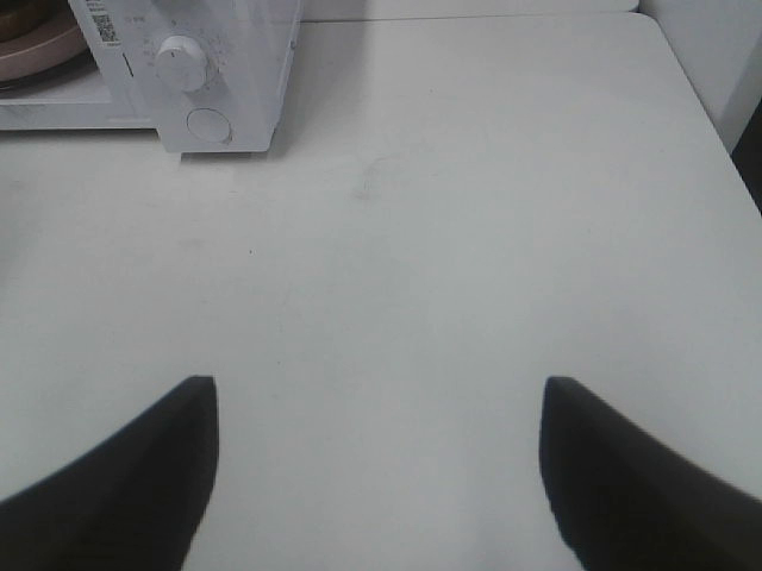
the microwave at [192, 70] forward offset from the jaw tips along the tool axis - 361 mm
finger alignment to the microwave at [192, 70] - left 131 mm and up 47 mm
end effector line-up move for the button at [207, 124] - left 135 mm and up 3 mm
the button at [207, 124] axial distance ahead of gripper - 405 mm
